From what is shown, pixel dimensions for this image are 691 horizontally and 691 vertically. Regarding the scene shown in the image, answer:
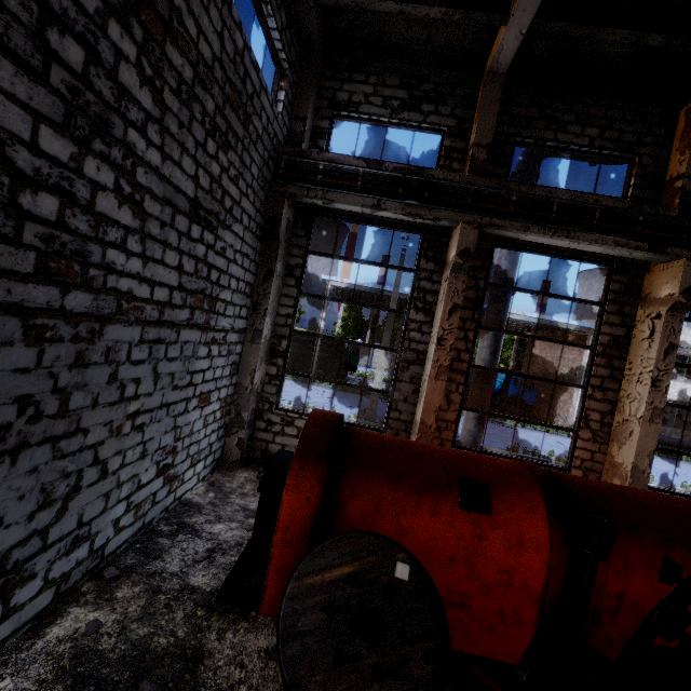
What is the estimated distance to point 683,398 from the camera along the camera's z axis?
26.3m

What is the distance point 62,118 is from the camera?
2.89 meters

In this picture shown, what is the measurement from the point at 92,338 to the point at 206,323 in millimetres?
2454

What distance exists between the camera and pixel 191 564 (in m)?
4.89

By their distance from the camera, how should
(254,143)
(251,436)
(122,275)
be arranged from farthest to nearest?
(251,436), (254,143), (122,275)

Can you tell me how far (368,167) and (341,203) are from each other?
3.12 ft

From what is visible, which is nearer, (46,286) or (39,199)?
(39,199)

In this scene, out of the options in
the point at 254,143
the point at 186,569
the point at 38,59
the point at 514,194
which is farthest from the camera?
the point at 514,194

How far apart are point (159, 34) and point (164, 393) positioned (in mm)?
4411

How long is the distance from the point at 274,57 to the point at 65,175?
619cm

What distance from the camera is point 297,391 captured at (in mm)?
21906

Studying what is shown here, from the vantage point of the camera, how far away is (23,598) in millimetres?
3436

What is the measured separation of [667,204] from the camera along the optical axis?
788 cm

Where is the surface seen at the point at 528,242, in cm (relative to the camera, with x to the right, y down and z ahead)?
(441, -249, 833)

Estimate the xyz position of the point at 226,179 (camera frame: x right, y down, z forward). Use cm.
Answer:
(-199, -277, 578)

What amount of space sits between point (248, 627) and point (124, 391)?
3200 mm

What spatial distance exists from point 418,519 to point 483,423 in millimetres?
5935

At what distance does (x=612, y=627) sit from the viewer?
4035mm

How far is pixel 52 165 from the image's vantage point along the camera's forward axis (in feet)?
9.49

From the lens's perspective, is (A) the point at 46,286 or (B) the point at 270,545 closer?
(A) the point at 46,286

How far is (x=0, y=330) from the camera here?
2.74m

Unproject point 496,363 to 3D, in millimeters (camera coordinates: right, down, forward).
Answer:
(4111, 486, 9430)

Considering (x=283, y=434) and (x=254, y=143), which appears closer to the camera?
(x=254, y=143)
